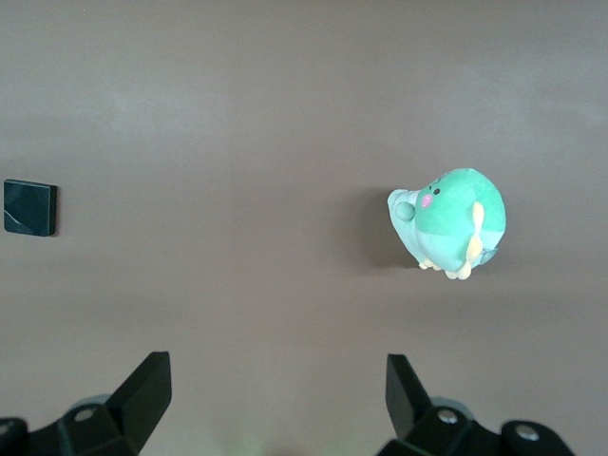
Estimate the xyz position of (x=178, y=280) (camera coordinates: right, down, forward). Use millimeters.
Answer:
(-214, 86, 613)

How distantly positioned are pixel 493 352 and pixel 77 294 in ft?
2.359

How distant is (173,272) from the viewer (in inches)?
24.03

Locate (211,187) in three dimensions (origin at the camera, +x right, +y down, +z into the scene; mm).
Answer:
(-152, -67, 587)

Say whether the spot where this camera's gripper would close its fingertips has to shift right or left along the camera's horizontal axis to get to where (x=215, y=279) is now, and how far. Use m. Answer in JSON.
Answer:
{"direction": "left", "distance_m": 0.141}

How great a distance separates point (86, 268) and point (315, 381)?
0.434 meters

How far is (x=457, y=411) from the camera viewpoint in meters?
0.107

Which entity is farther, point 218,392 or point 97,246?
point 218,392

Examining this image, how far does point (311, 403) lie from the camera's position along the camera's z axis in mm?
649

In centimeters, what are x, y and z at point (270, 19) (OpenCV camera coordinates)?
(-5.4, -31.4, 54.5)

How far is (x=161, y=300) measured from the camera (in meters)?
0.619

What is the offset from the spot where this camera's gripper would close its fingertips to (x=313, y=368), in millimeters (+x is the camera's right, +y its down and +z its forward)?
(24, 181, 473)

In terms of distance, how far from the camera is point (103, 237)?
1.973 feet

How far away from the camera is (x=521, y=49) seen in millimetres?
550

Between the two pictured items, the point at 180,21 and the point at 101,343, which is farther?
the point at 101,343

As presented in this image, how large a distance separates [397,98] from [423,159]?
0.102 metres

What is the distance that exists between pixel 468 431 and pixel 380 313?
534mm

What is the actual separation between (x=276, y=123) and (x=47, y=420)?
666 millimetres

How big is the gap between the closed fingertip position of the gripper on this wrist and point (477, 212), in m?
0.327

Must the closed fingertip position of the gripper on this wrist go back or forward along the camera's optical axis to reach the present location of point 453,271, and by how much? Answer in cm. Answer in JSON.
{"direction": "forward", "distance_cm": 28.4}

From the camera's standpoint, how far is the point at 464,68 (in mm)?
555

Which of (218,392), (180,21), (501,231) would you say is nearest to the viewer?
(501,231)

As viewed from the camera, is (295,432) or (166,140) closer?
(166,140)

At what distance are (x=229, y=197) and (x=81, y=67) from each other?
298 mm

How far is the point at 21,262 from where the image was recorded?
60.9cm

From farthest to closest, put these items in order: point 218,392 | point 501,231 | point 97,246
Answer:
1. point 218,392
2. point 97,246
3. point 501,231

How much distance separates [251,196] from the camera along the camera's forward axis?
58.9 centimetres
